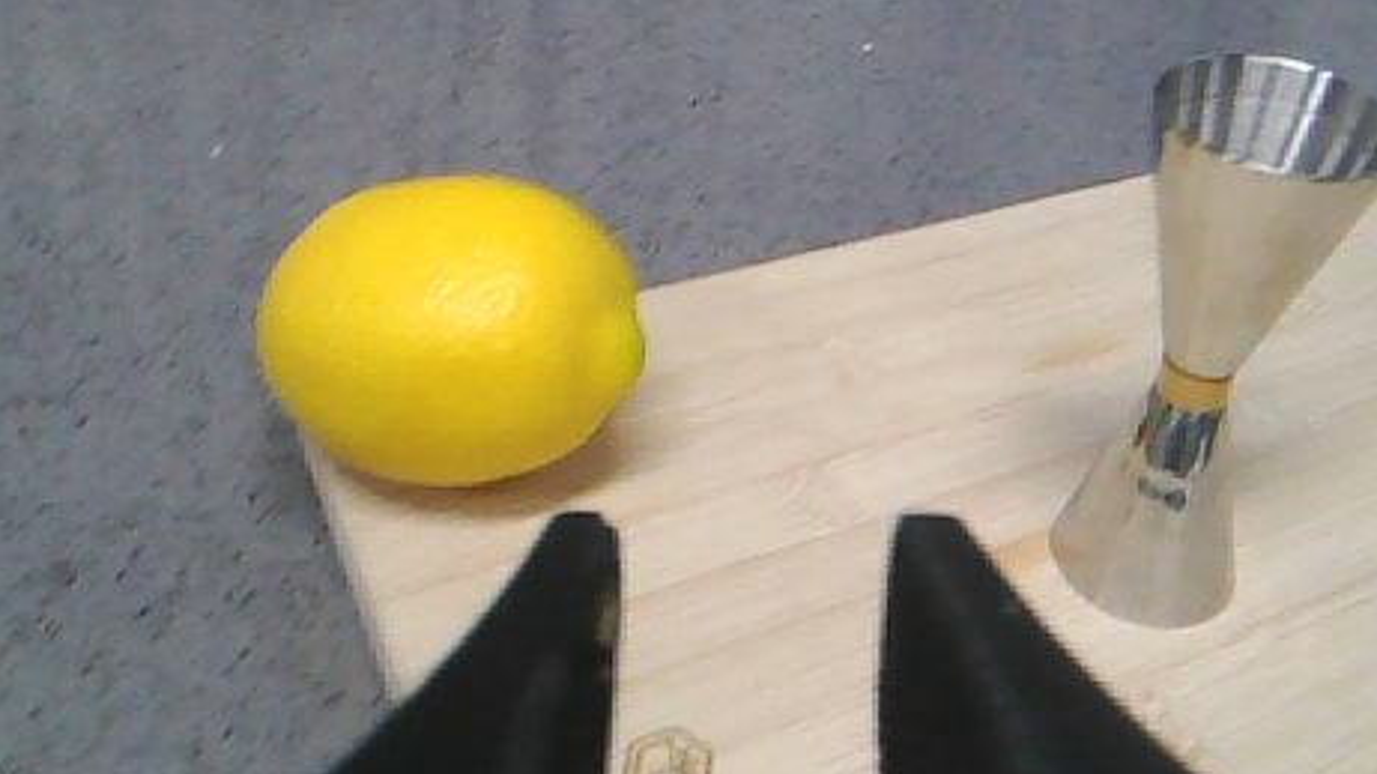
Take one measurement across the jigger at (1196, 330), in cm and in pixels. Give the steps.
True size ≈ 12.3 cm
Edge pixels: (1091, 598), (1302, 65)
Apparent size = √((1302 - 1091)² + (598 - 65)²) = 573 px
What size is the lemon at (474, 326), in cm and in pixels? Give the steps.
True size ≈ 8.0 cm
Edge pixels: (261, 355), (634, 306)
Apparent size = √((634 - 261)² + (355 - 306)²) = 376 px
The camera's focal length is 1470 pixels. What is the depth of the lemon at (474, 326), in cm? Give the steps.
Distance = focal length × true size / apparent size = 1470 × 8.0 / 376 = 31.3 cm
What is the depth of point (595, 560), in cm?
10.2
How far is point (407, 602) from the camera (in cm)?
30.4
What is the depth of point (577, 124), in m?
0.513
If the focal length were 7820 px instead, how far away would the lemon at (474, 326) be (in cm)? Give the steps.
Distance = focal length × true size / apparent size = 7820 × 8.0 / 376 = 166.4 cm
